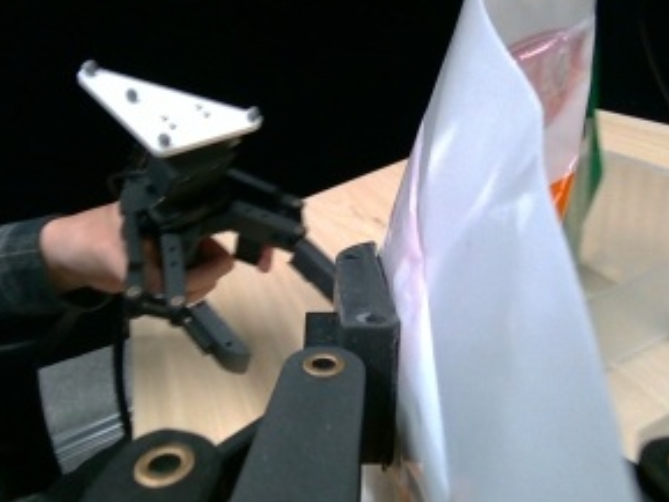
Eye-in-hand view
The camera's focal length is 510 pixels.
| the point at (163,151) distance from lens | 257mm. |
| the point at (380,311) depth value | 83mm. |
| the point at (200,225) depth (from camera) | 301mm. |
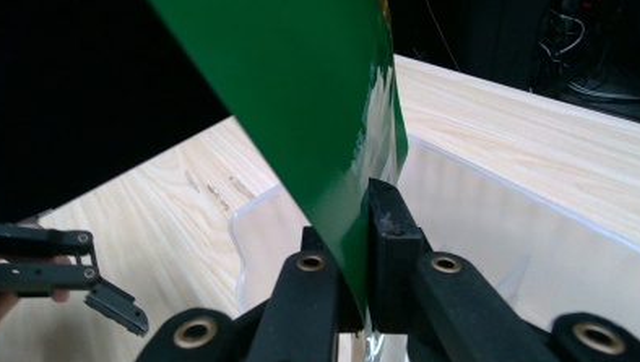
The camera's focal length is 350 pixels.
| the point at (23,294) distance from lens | 208mm. |
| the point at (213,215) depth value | 340mm. |
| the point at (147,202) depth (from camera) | 375mm. |
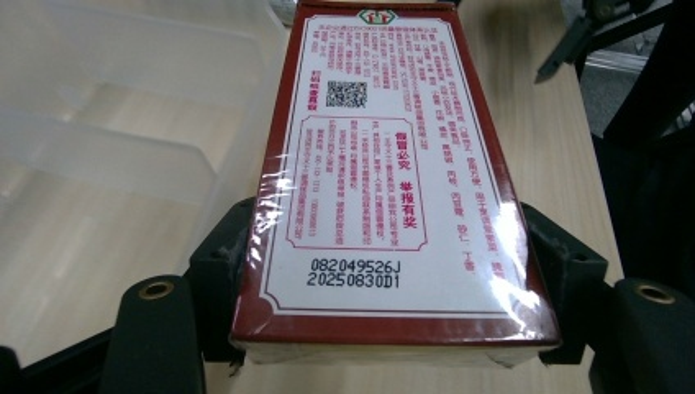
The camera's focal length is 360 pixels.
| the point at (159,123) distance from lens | 235mm. |
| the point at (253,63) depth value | 205mm. |
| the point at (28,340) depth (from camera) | 168mm. |
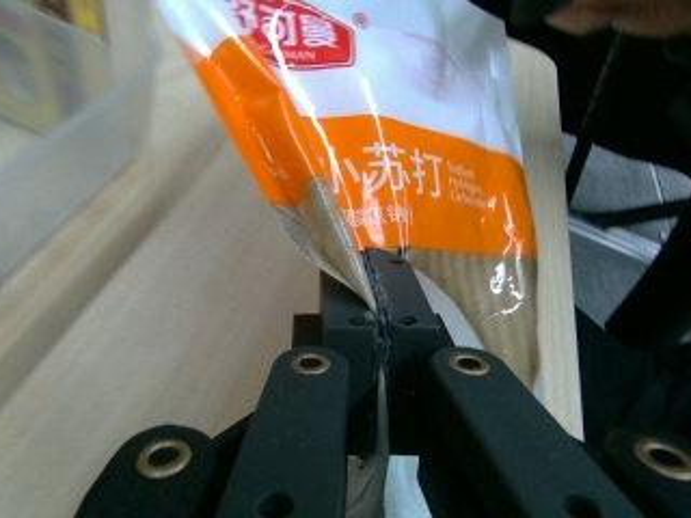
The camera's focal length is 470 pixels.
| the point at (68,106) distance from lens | 192mm. |
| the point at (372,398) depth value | 81mm. |
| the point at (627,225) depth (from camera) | 1375mm. |
